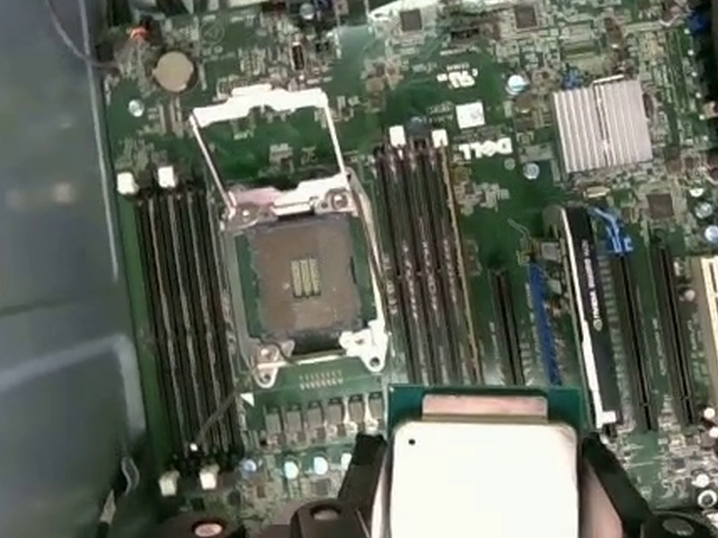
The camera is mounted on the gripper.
Question: If you cut the picture in two and binned the half with the finned heatsink, which half, left or right, did you bin?
Answer: Right.

Question: Suppose the lens faces south horizontally: is the finned heatsink more to the east or west of the image centre?
Answer: West.

